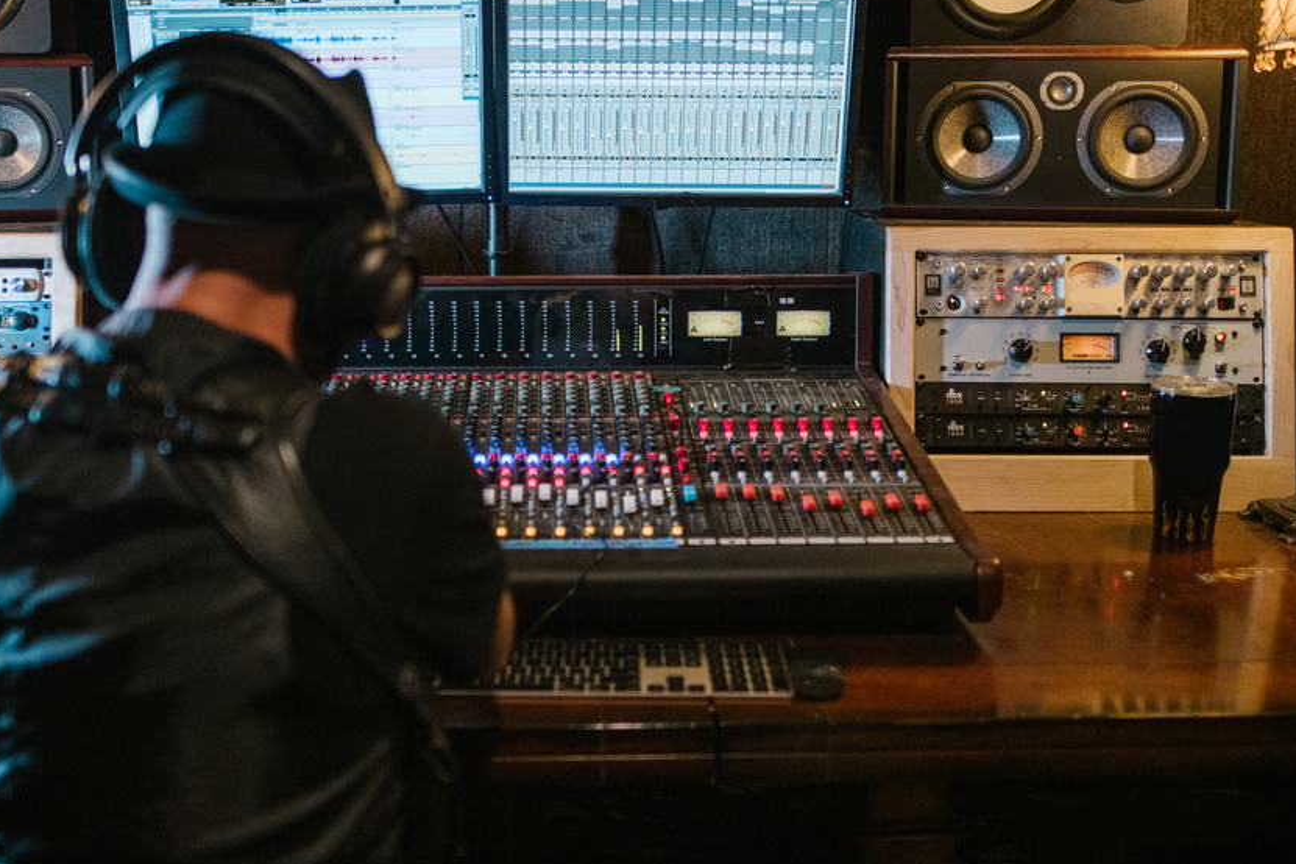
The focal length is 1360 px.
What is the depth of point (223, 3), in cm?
184.9
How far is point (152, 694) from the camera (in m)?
0.94
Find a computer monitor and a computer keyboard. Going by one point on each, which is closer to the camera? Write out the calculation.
Computer monitor: pixel (343, 36), depth ~ 185.9 cm
Computer keyboard: pixel (648, 669), depth ~ 130.1 cm
Compare the depths: 130.1 < 185.9
Closer to the camera: computer keyboard
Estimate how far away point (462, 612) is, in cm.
106.0
